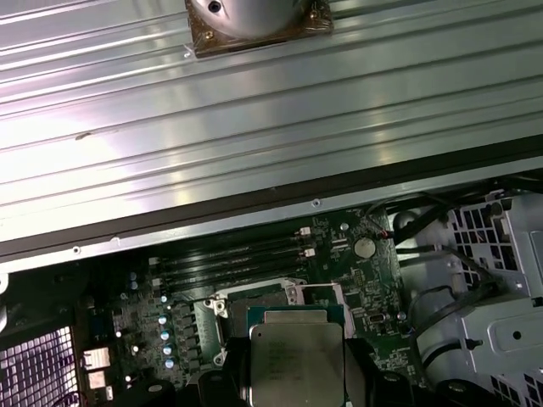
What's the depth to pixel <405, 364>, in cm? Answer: about 31.6 centimeters
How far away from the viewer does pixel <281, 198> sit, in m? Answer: about 0.187 meters
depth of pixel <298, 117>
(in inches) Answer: about 14.7 inches
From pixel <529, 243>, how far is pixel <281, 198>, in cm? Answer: about 19.9 centimeters
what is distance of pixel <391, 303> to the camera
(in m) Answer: about 0.323 meters
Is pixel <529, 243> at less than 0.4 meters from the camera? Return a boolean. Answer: true
